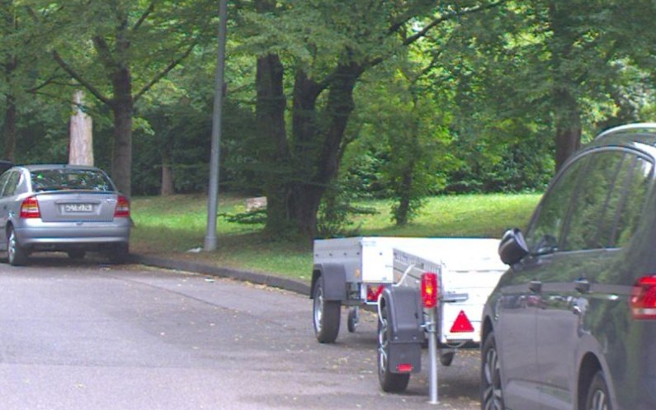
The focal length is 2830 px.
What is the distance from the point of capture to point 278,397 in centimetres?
1770

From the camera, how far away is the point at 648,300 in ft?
37.0

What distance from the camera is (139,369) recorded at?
1977 cm

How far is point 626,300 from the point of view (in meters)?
11.3

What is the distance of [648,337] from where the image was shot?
11167 millimetres

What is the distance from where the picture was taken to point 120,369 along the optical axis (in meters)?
19.7

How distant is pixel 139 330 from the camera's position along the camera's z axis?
24.1 m

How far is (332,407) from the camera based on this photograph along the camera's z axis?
17025mm

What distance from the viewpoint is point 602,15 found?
118 feet
